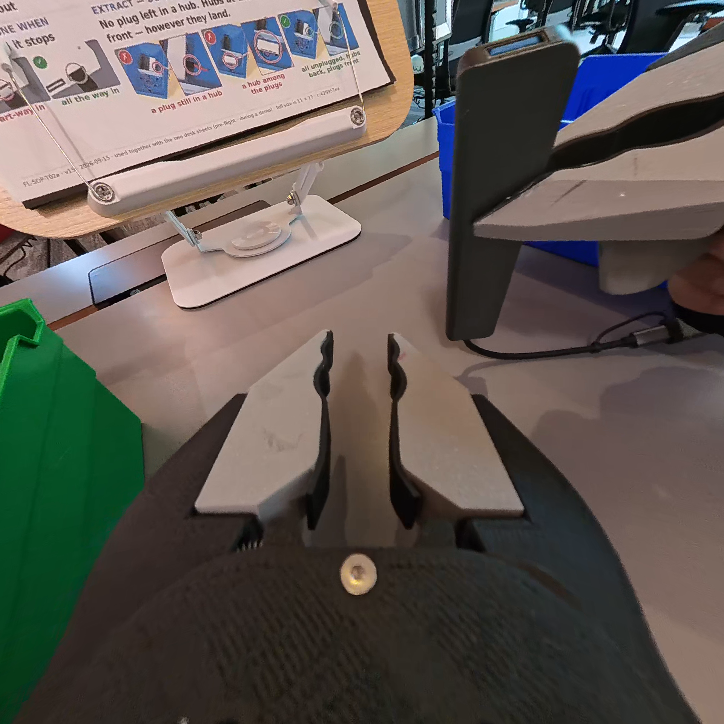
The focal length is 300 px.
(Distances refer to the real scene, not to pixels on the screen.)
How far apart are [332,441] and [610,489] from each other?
152 millimetres

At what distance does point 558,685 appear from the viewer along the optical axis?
0.04 meters

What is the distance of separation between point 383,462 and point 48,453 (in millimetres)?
155

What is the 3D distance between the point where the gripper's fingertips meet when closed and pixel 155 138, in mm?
208

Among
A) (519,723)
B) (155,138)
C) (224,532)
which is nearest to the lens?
(519,723)

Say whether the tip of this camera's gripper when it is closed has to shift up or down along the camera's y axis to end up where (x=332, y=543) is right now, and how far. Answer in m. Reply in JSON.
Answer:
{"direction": "down", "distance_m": 0.110}

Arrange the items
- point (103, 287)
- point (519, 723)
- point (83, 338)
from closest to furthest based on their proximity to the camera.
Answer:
1. point (519, 723)
2. point (83, 338)
3. point (103, 287)

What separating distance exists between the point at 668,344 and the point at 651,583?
0.507 ft

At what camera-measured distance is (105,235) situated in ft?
6.28

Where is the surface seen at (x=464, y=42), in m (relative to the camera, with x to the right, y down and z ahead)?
(0.767, -2.405, 2.283)

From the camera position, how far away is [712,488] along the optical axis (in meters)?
0.15

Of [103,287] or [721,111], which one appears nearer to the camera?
[721,111]

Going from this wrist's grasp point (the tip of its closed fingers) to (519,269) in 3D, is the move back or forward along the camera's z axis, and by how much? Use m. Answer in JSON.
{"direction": "forward", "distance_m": 0.126}

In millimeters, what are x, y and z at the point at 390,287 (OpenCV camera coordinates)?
(27, -70, 288)

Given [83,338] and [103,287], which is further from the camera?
[103,287]

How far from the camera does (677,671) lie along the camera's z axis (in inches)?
4.50

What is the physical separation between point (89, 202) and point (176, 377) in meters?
0.13

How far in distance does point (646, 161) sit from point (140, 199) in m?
0.27

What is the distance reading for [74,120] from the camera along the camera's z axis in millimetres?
195

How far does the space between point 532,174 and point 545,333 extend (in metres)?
0.16

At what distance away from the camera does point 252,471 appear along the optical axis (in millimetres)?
70

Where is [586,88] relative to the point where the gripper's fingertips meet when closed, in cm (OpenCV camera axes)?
(25.4, -29.4, 19.0)

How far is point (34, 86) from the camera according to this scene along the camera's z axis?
0.19m

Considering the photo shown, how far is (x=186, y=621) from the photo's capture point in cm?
4.4

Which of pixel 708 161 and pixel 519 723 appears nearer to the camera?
pixel 519 723

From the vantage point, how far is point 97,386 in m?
0.19

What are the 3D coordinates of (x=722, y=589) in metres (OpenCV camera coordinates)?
(0.150, 0.095, 0.127)
